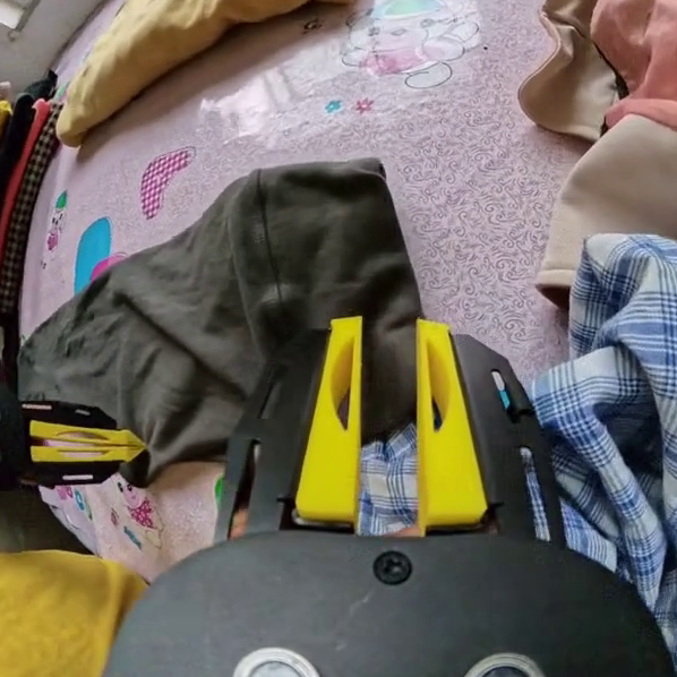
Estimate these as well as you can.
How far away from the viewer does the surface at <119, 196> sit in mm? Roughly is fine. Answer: 428 mm
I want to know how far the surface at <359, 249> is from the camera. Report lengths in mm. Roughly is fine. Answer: 224 mm
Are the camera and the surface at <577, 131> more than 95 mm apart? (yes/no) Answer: yes
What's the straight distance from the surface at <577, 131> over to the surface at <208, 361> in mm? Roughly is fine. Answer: 383 mm
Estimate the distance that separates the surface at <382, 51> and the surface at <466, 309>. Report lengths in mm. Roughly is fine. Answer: 283 mm
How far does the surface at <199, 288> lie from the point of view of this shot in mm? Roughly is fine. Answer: 307 mm
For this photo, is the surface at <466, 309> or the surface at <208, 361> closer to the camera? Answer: the surface at <466, 309>
